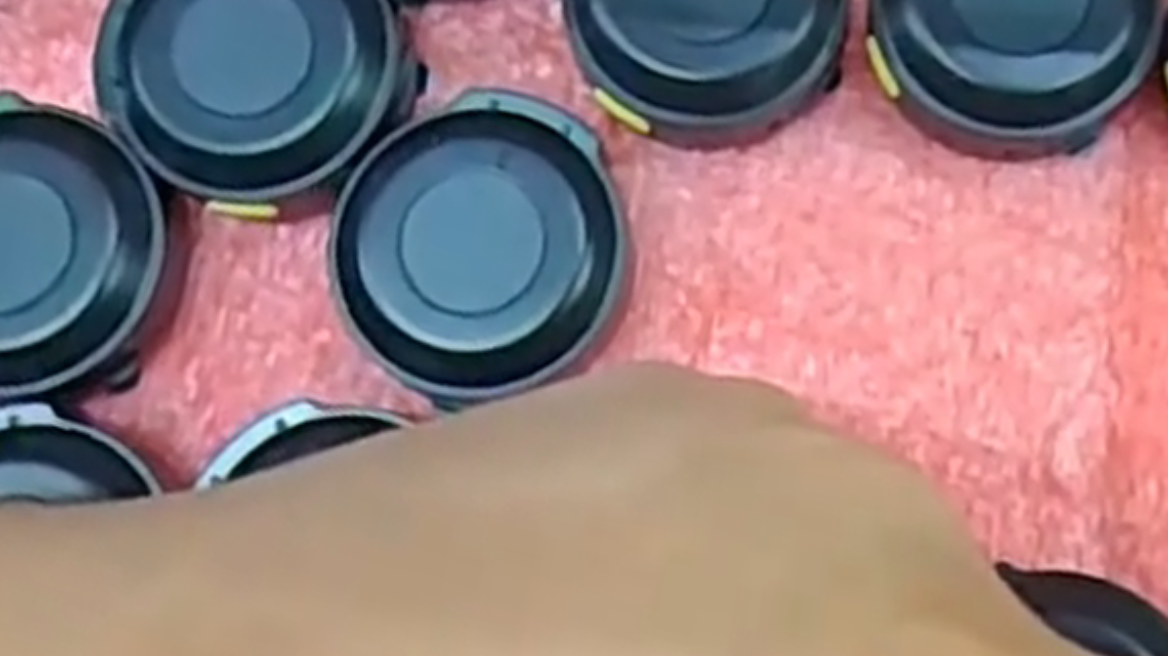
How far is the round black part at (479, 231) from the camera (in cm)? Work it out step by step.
Opposite edges: (479, 89), (479, 403)
True span ≈ 3.2 cm
Apparent span = 403 - 89 = 314 px
Focal length ≈ 1610 px
Distance from the camera = focal length · true span / apparent span = 1610 · 3.2 / 314 = 16.4 cm
